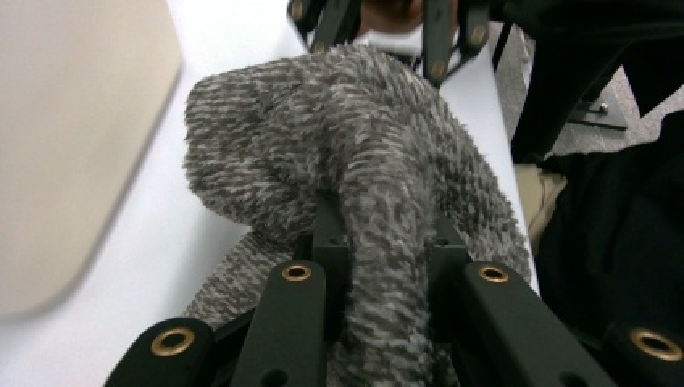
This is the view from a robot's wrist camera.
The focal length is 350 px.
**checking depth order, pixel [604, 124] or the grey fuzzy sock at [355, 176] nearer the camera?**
grey fuzzy sock at [355, 176]

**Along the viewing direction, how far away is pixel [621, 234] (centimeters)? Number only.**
29.4

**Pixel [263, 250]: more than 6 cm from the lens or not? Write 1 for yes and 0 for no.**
1

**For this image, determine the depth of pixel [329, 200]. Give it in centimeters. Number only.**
9.7

